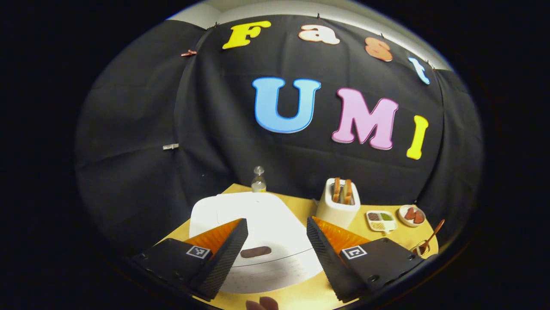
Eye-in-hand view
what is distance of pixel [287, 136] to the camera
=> 63.2 cm
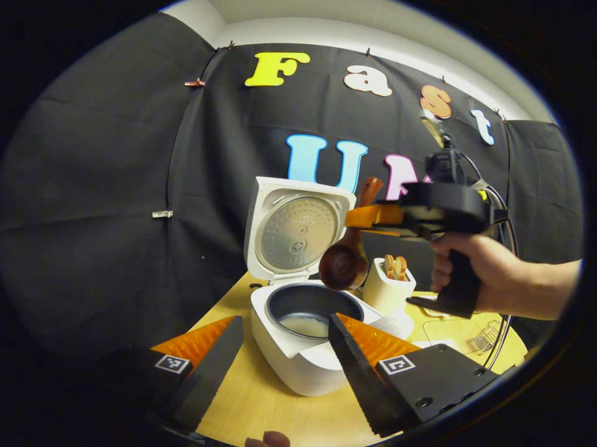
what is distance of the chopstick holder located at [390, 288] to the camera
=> 50.6 cm
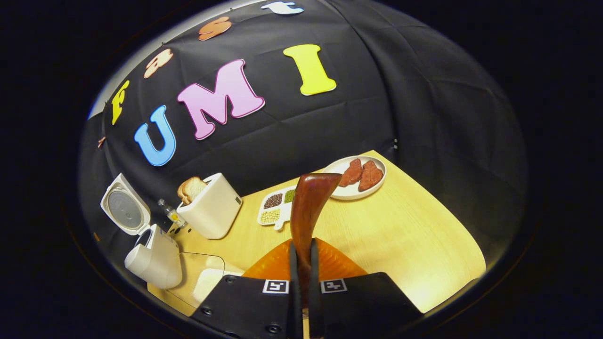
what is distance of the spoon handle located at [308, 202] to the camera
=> 9.4 cm
